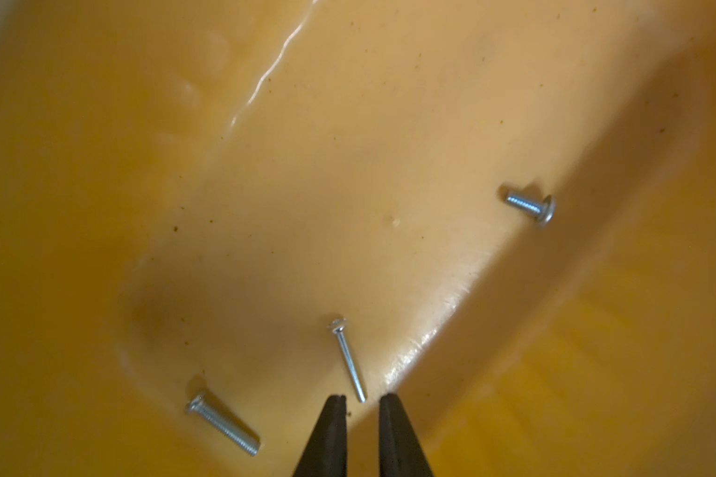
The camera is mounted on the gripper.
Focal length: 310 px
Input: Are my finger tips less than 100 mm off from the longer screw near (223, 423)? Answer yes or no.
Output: Yes
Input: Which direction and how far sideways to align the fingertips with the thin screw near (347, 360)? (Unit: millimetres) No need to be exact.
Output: 8 mm left
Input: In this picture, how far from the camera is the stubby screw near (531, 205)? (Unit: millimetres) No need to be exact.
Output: Around 117 mm
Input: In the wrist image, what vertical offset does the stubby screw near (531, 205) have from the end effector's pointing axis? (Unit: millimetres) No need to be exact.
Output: 43 mm up
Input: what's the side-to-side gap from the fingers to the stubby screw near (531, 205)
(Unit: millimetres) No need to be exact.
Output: 61 mm right
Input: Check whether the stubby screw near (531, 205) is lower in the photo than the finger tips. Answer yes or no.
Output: No
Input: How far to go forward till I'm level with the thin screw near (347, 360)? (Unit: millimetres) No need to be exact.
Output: Around 27 mm
